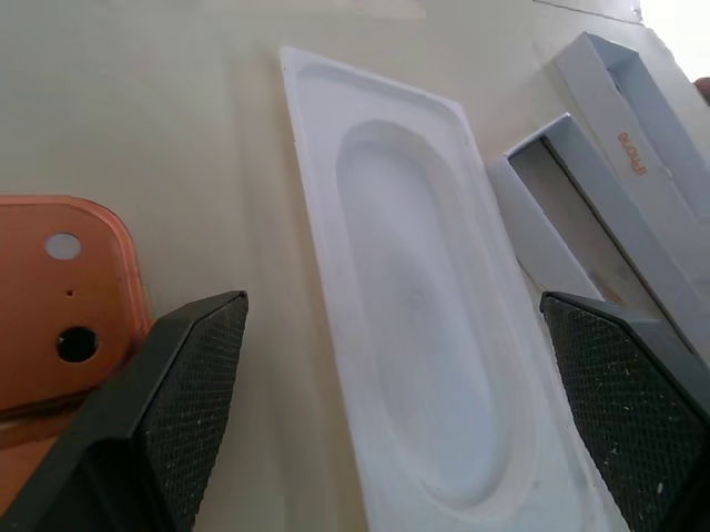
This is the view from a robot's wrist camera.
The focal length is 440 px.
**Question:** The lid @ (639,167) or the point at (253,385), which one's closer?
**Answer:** The point at (253,385)

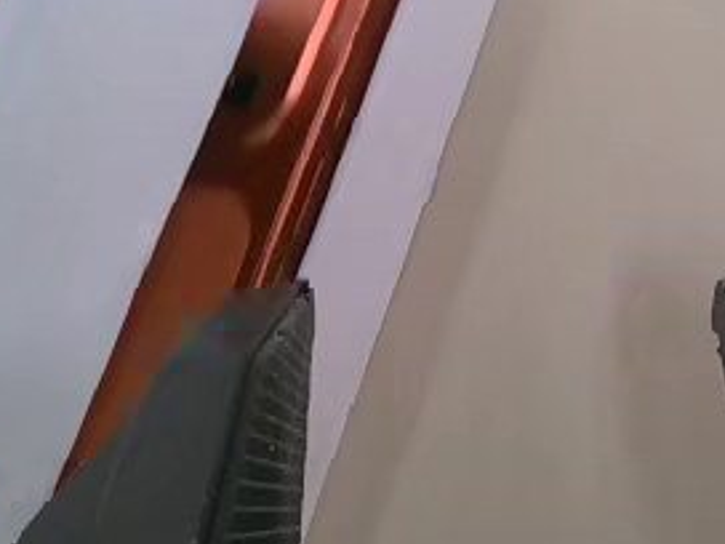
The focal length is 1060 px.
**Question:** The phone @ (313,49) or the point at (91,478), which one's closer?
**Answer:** The point at (91,478)

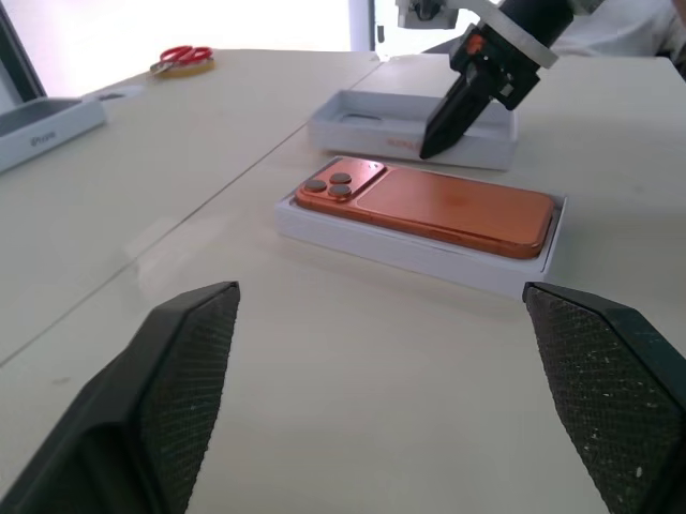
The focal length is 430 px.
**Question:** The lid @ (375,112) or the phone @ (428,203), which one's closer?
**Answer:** The phone

